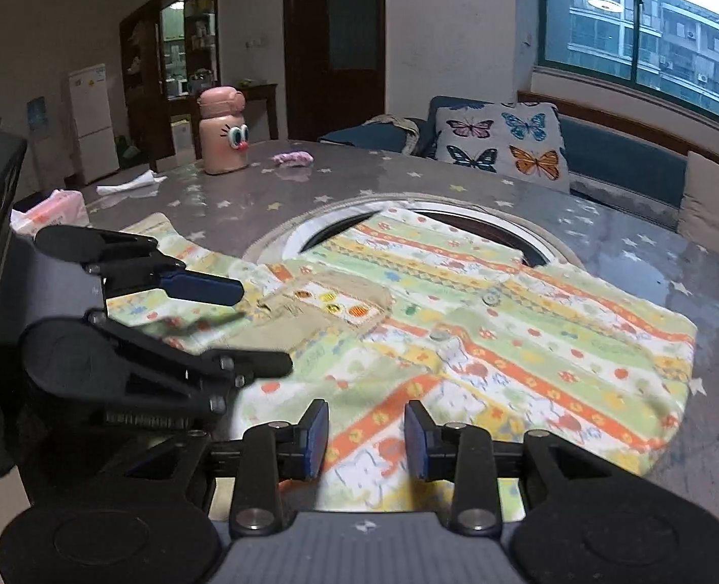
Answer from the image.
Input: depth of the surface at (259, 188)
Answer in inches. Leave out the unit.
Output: 20.3
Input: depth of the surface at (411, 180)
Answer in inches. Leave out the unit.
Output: 20.9
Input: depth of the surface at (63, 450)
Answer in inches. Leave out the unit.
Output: 5.9
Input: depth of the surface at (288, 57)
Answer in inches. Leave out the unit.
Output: 92.2
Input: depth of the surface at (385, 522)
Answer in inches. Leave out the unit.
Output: 2.1
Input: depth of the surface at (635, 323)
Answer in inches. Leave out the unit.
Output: 9.4
